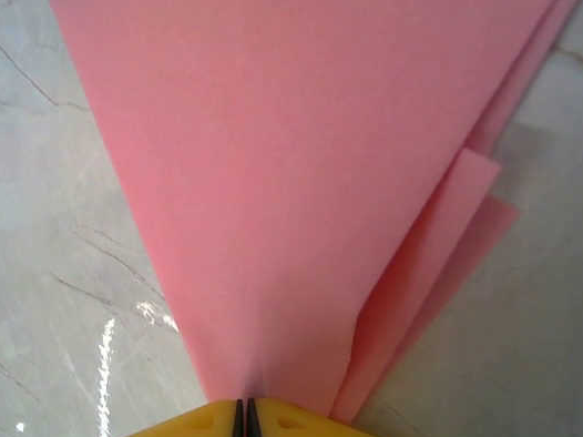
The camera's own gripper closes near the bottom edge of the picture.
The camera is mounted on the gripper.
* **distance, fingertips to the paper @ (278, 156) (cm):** 5.7
